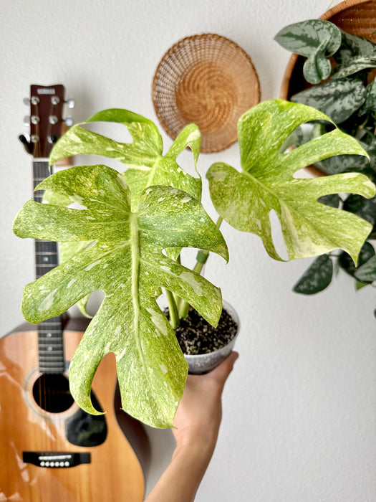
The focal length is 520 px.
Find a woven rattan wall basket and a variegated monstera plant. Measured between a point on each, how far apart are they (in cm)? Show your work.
Woven rattan wall basket: pixel (205, 88), depth ≈ 104.6 cm
Variegated monstera plant: pixel (169, 224), depth ≈ 62.1 cm
Offset across the image ≈ 29.8 cm
Depth offset = 104.6 - 62.1 = 42.5 cm
Straight-line distance = sqrt(offset across the image^2 + depth offset^2) = sqrt(29.8^2 + 42.5^2) = 51.9 cm
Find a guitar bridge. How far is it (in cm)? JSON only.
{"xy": [56, 459], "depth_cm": 110.5}
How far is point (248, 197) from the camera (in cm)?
71.1
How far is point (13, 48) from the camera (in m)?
1.05
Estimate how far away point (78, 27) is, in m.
1.04
